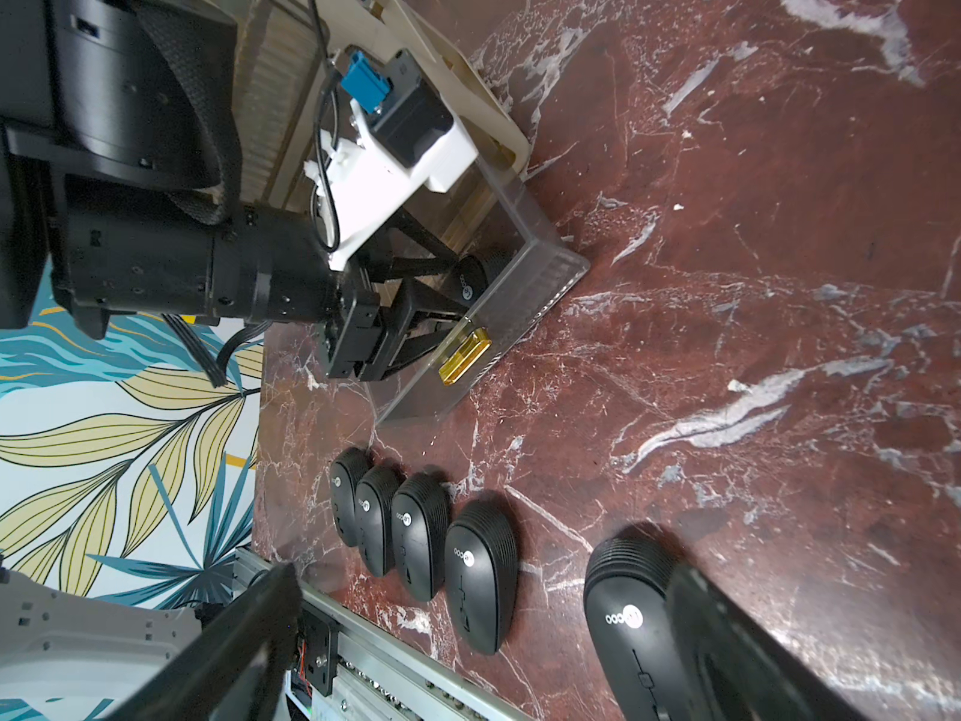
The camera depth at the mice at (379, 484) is 389 mm.
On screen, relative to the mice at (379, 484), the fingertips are lower.
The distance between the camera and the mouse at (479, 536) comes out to 285 mm.
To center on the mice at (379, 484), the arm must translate left.
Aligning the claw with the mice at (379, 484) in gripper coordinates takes 98 mm to the left and 190 mm down.
